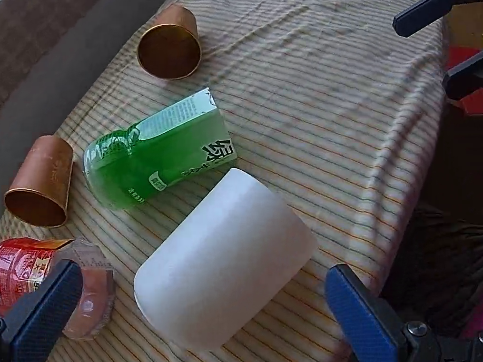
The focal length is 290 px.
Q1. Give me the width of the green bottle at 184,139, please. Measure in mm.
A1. The green bottle at 184,139: about 56 mm.

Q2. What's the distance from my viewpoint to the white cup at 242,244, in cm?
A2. Depth: 14.2 cm.

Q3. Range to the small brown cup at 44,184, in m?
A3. Around 0.255 m.

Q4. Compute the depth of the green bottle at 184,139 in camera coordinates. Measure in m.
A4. 0.210 m.

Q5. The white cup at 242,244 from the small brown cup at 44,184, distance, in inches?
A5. Around 8.2 in, point to point.

